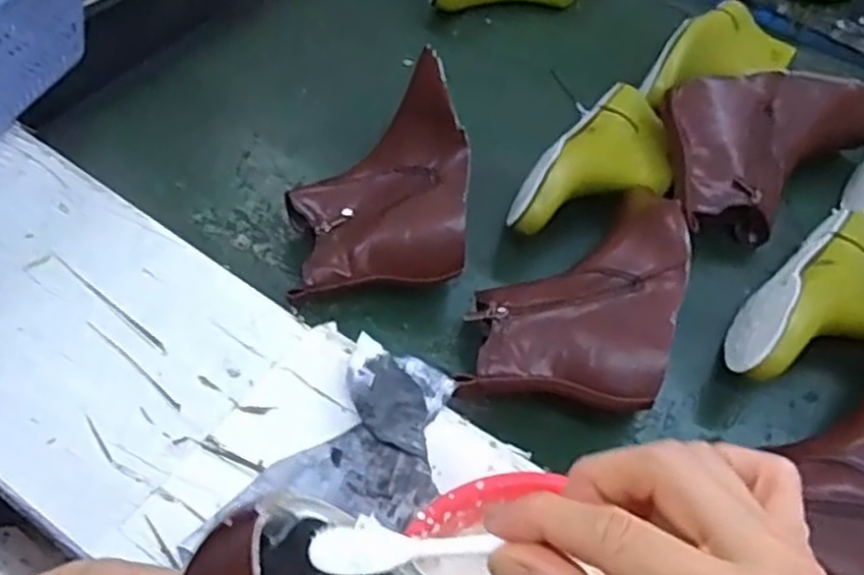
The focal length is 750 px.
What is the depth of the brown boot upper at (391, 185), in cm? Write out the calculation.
Opposite edges: (424, 46), (424, 283)
Actual size: about 21.2 cm
Apparent size = 283 - 46 = 237 px
Depth = focal length * actual size / apparent size = 750 * 21.2 / 237 = 67.1 cm
